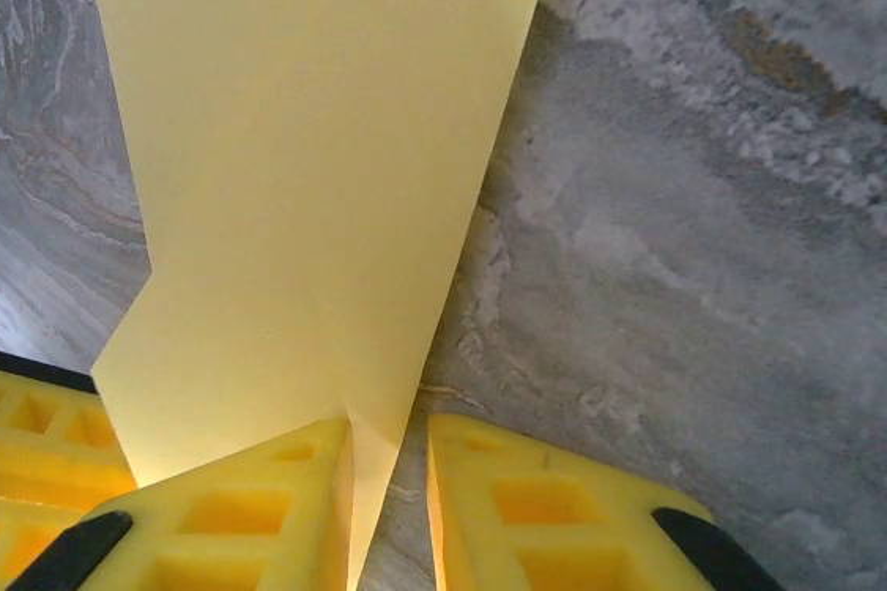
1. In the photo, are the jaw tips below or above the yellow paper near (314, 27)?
below
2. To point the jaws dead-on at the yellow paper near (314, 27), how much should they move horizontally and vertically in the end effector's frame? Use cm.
left by 1.1cm and up by 5.8cm
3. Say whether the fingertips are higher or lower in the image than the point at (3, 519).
higher
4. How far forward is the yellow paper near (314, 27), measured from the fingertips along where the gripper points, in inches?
0.9in
